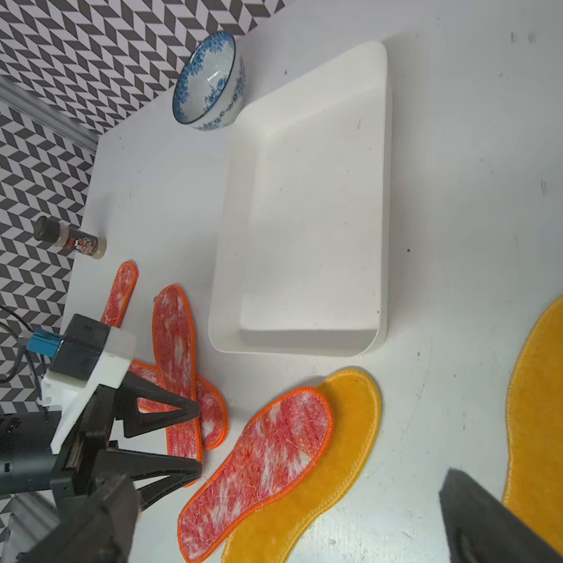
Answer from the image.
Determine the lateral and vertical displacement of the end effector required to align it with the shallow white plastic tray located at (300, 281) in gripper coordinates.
The sideways and vertical offset from the gripper's axis to the shallow white plastic tray located at (300, 281) is 35 mm right and 40 mm down.
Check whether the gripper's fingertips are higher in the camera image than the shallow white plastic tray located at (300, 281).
No.
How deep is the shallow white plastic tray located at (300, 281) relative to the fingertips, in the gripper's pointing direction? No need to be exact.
235 mm in the pointing direction.
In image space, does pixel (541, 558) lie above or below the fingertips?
In the image, pixel (541, 558) is below the fingertips.
